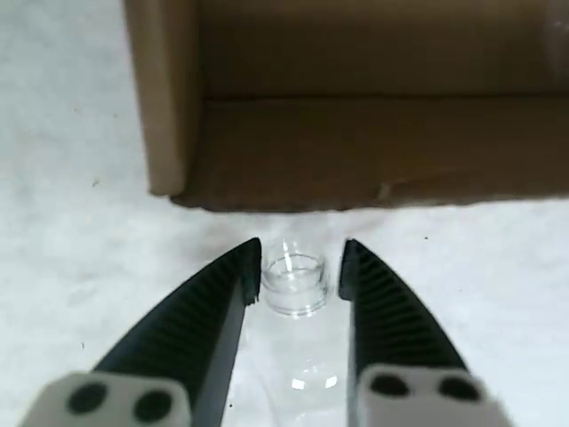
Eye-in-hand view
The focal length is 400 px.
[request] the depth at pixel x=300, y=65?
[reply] 10 centimeters
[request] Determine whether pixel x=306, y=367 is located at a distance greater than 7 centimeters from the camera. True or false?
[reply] true
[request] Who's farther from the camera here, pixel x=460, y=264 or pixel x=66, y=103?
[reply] pixel x=460, y=264
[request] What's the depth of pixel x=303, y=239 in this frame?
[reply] 13 centimeters
